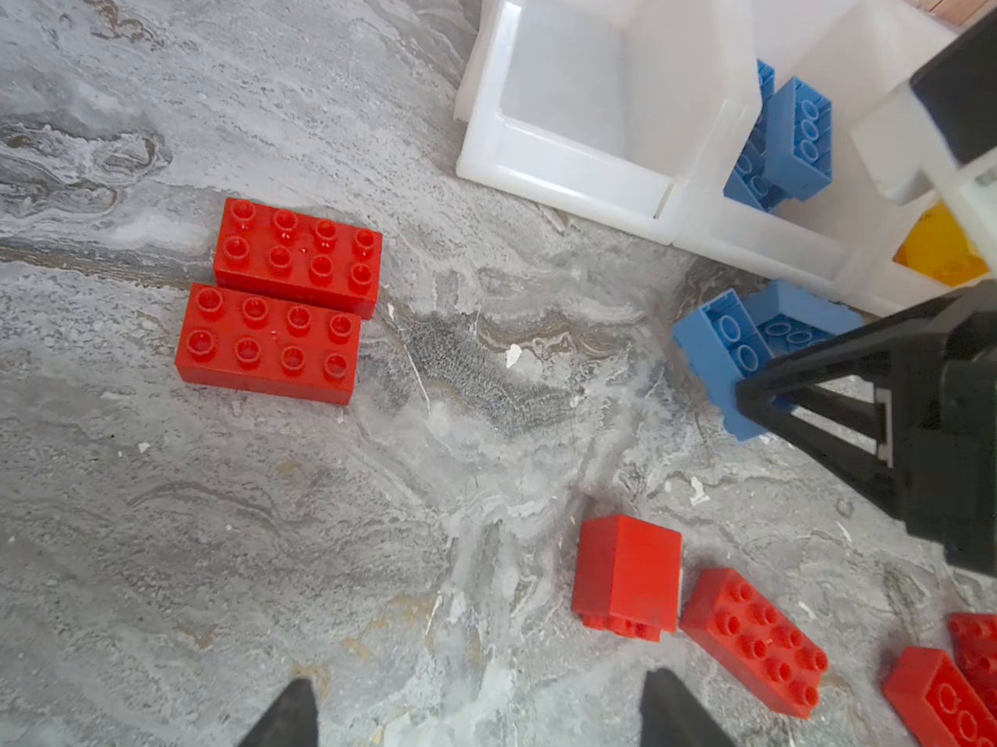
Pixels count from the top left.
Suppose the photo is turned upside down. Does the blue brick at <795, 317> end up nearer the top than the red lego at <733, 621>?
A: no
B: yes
A
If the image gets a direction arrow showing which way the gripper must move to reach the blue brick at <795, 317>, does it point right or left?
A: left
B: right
B
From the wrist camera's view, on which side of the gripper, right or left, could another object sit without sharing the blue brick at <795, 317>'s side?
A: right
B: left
B
